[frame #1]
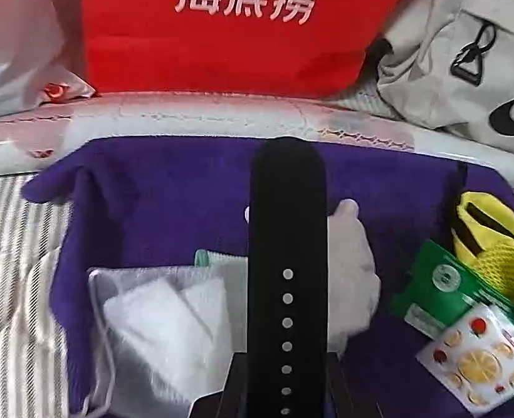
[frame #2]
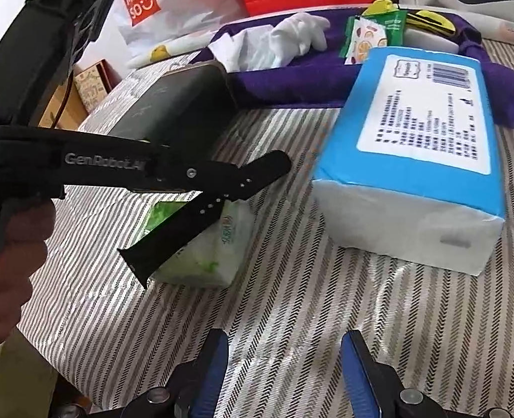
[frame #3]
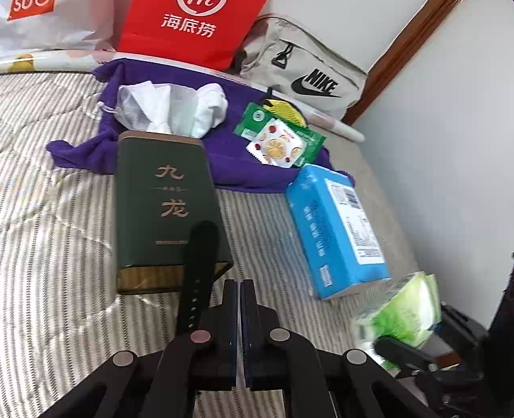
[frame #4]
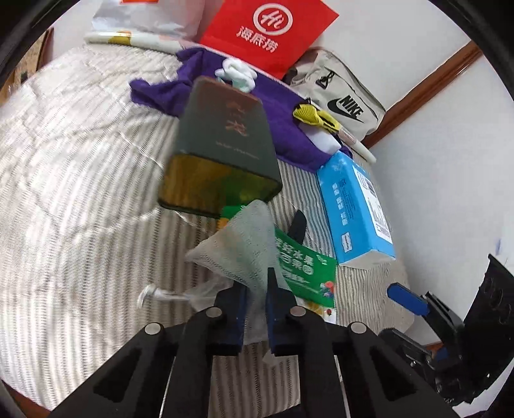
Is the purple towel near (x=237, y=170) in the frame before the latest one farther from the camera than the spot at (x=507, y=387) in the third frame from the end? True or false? true
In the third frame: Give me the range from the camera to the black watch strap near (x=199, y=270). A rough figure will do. ~0.14 meters
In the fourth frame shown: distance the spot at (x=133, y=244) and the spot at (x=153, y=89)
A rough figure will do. ~0.16 meters
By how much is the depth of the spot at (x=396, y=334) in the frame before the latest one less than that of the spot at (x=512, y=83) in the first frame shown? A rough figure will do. 0.16 meters
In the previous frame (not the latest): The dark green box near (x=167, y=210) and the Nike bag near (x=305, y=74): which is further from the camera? the Nike bag
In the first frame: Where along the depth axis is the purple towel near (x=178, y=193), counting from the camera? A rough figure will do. ~0.23 meters
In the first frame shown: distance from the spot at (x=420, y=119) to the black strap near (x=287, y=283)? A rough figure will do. ~0.29 meters
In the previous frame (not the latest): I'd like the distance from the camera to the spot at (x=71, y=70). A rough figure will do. ~0.25 meters
